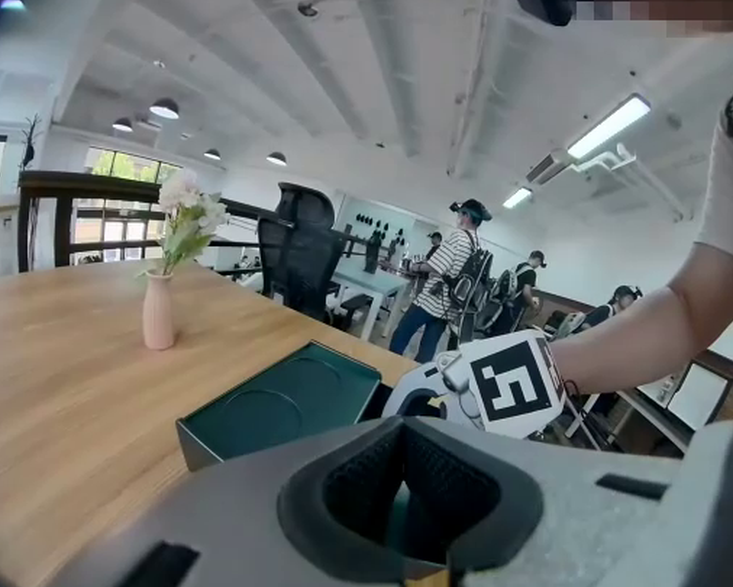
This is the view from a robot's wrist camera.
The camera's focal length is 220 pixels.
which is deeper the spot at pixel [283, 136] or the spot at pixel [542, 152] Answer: Farther: the spot at pixel [283, 136]
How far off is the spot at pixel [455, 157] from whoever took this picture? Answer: Around 4.00 metres.
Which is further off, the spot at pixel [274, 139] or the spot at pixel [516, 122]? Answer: The spot at pixel [274, 139], I'd say.
